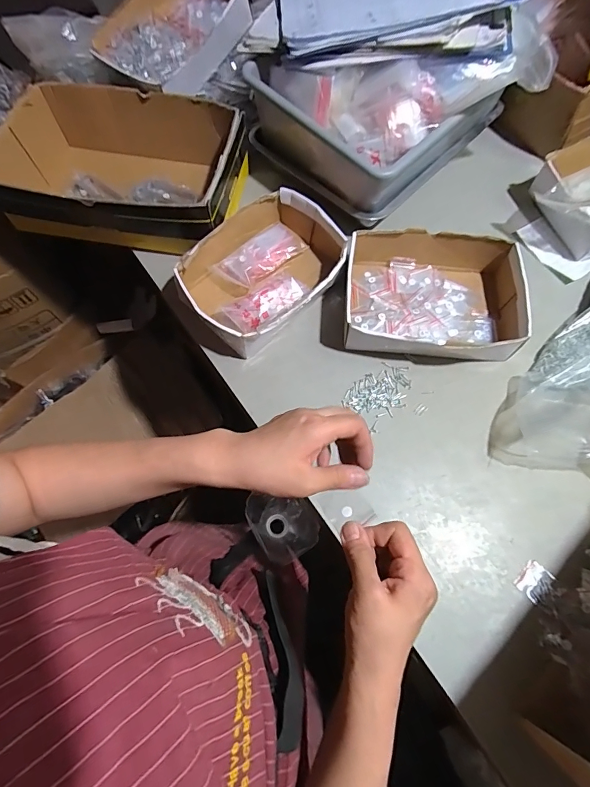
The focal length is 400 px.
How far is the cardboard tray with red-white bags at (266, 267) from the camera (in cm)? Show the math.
Edge pixels: (190, 332), (323, 210)
Real size ≈ 26.4 cm
Size in pixels = √((323 - 190)² + (332 - 210)²) = 180 px
Depth = focal length × real size / size in pixels = 400 × 26.4 / 180 = 58.7 cm
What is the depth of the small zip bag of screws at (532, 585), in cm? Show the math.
Edge pixels: (521, 570), (548, 593)
Real size ≈ 4.1 cm
Size in pixels = √((548 - 521)² + (593 - 570)²) = 35 px
Depth = focal length × real size / size in pixels = 400 × 4.1 / 35 = 46.9 cm
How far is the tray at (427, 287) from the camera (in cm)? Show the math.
Edge pixels: (346, 295), (529, 295)
Real size ≈ 26.3 cm
Size in pixels = 529 - 346 = 183 px
Depth = focal length × real size / size in pixels = 400 × 26.3 / 183 = 57.5 cm
